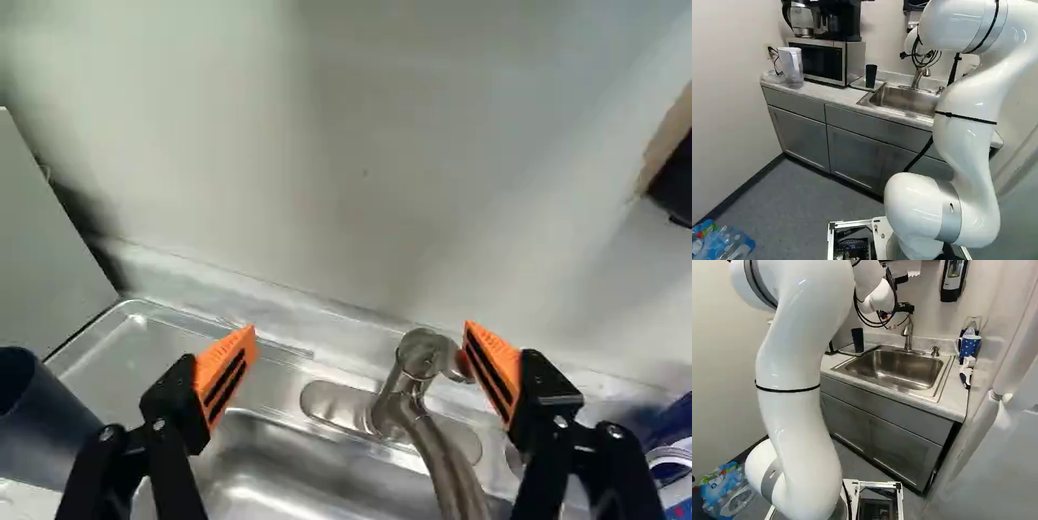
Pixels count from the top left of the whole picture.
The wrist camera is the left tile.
Pixel x=596, y=22 or pixel x=590, y=284: which one is farther away from the camera? -> Pixel x=590, y=284.
Pixel x=83, y=223 or the faucet at pixel x=415, y=374: which one is farther away from the camera? -> Pixel x=83, y=223.
Pixel x=579, y=25 or pixel x=283, y=337: which one is farther away from the camera? -> Pixel x=283, y=337.
Pixel x=345, y=385 or pixel x=410, y=348: which one is farther away from the camera? -> Pixel x=345, y=385.
Estimate the real-world distance between the faucet at pixel x=415, y=374 and pixel x=579, y=25. -> Roughly 30 cm.
What's the spatial distance between pixel x=410, y=348 and pixel x=83, y=223? -> Roughly 59 cm.
Please estimate how far pixel x=596, y=22 lies from pixel x=283, y=337. -> Roughly 50 cm.
